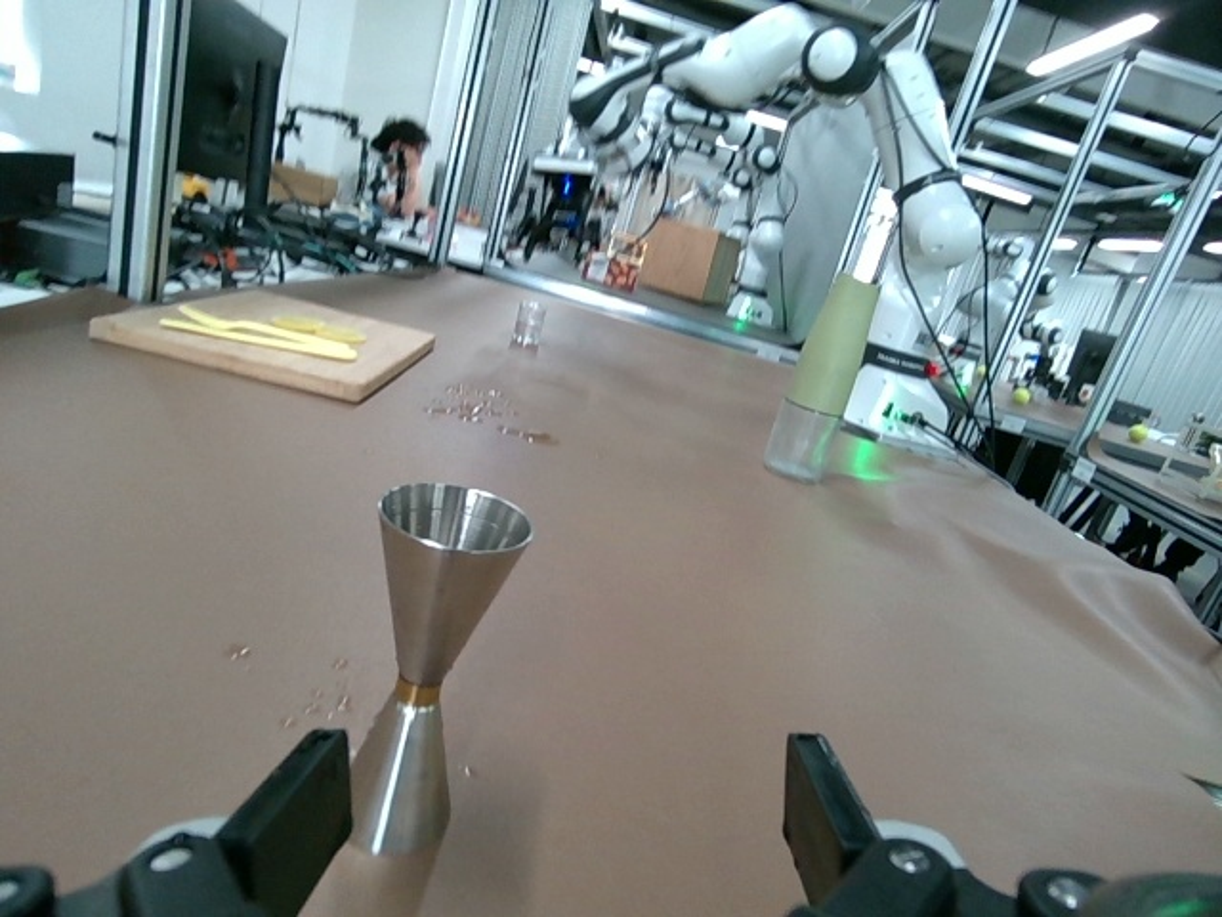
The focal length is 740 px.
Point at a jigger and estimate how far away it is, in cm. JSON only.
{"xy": [434, 602], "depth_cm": 21.7}
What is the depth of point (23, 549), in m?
0.34
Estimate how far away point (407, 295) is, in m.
1.38
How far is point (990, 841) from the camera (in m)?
0.33
